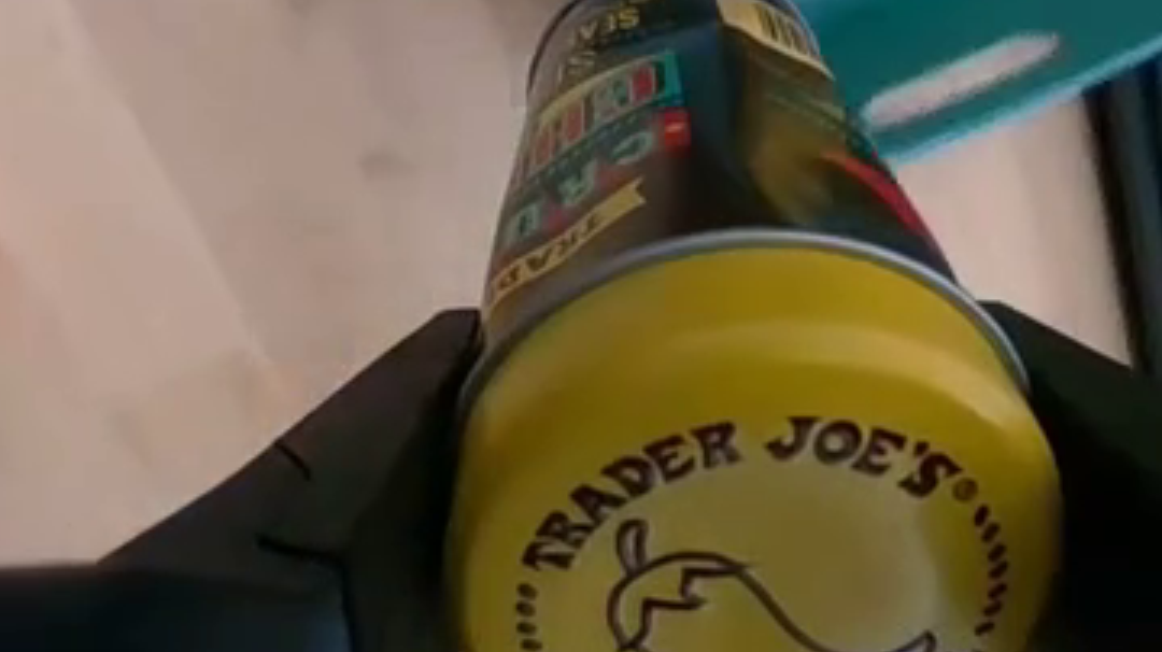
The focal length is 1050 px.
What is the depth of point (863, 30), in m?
0.276
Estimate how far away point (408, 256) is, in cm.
29.3
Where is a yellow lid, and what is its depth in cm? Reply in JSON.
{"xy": [753, 527], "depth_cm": 7.6}
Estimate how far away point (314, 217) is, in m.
0.284
